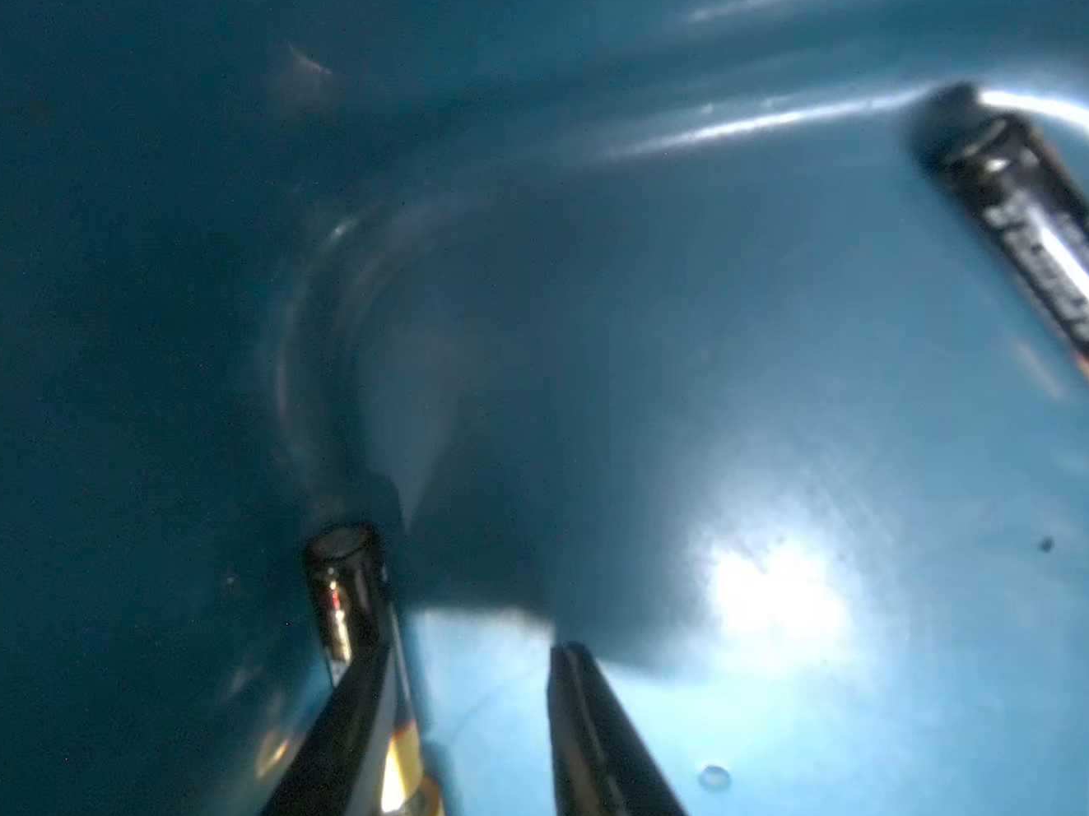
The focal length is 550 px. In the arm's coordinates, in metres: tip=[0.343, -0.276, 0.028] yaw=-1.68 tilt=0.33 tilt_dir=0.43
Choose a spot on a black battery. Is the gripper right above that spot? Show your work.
Black battery: pixel (345, 591)
Spot straight below the gripper: (491, 642)
Offset right in the image: about -0.022 m
Offset up in the image: about 0.017 m
Image right, in the arm's axes = (cos(yaw), sin(yaw)) = (cos(-1.68), sin(-1.68)) = (-0.109, -0.994)
Image up, in the arm's axes = (-sin(yaw), cos(yaw)) = (0.994, -0.109)
Move = offset right * image right + offset up * image up = -0.022 * (-0.109, -0.994) + 0.017 * (0.994, -0.109) = (0.019, 0.020) m
Target = tip + move = (0.343, -0.276) + (0.019, 0.020) = (0.362, -0.256) m
Distance to move = sqrt(0.019^2 + 0.020^2) = 0.028 m
Lined up (within 0.02 m)? 0.028 >= 0.02, so no
